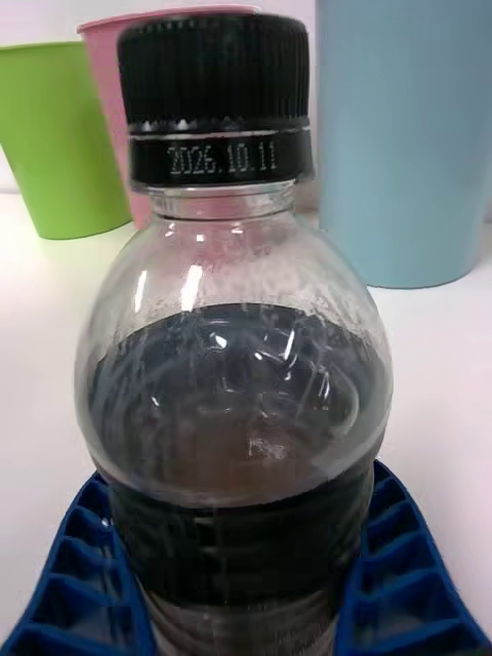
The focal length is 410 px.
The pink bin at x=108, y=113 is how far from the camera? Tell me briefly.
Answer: The pink bin at x=108, y=113 lies at roughly 37.5 centimetres from the camera.
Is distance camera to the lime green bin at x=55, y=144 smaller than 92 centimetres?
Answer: Yep
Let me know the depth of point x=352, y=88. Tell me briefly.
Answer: Relative to the camera, point x=352, y=88 sits at a depth of 29.2 centimetres.
